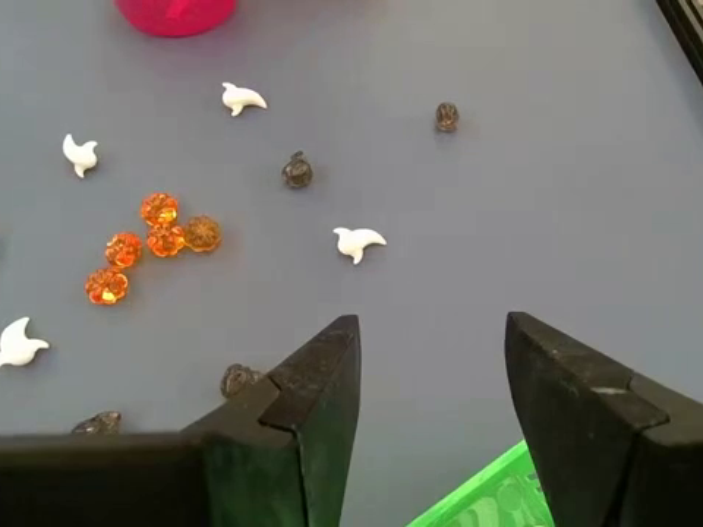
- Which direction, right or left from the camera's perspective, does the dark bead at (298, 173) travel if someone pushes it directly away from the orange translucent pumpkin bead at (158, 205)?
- right
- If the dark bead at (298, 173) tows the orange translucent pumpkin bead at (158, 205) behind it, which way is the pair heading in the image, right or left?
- right
